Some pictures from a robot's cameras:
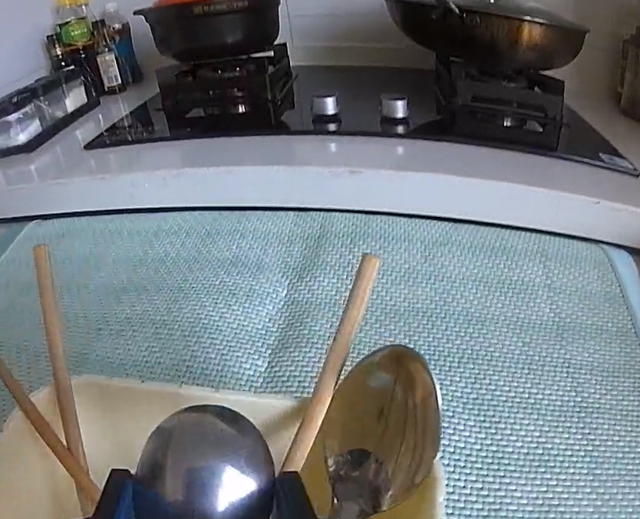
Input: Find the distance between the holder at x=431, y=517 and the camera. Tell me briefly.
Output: 123 mm or so.
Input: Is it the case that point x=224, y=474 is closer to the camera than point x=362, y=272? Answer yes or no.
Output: yes
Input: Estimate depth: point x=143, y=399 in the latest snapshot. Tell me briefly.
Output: 163 mm, roughly.
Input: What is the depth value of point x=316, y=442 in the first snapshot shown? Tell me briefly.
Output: That's 155 mm.
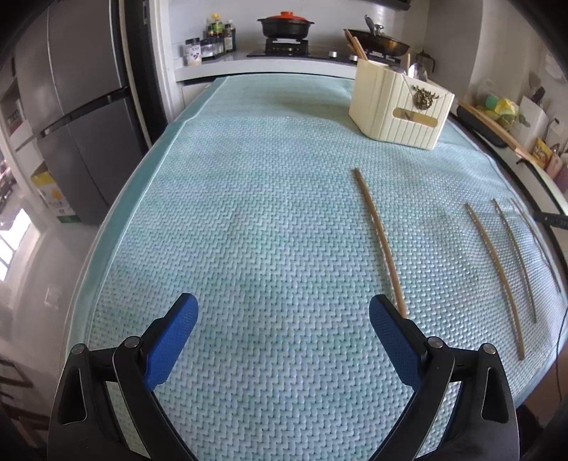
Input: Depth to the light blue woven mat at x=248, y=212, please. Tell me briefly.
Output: Looks like 207 mm.
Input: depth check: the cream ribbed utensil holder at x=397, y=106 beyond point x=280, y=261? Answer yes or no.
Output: yes
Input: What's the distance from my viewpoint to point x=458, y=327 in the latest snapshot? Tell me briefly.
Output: Somewhere near 132 mm.
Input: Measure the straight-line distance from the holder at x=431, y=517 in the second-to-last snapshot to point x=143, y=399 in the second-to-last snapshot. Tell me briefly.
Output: Estimated: 112 mm.
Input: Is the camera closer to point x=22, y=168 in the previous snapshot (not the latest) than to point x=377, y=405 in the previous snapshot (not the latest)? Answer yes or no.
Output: no
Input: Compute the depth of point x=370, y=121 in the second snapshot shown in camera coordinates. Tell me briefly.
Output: Approximately 299 mm.
